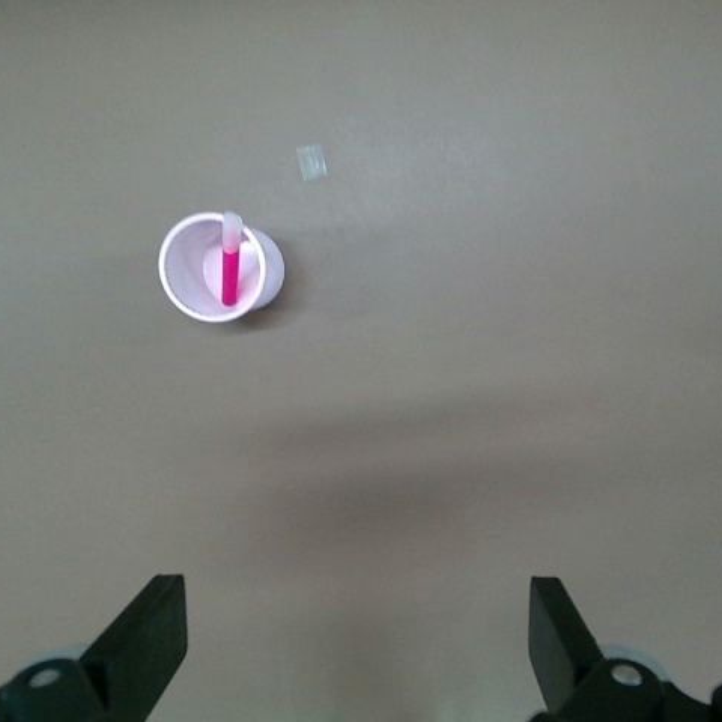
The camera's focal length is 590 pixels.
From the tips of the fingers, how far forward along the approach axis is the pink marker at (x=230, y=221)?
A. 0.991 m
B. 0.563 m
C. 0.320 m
C. 0.320 m
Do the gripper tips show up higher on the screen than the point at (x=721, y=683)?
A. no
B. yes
B. yes
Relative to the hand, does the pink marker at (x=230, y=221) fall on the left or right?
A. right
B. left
B. left
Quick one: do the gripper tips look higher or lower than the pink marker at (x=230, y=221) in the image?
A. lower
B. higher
A. lower
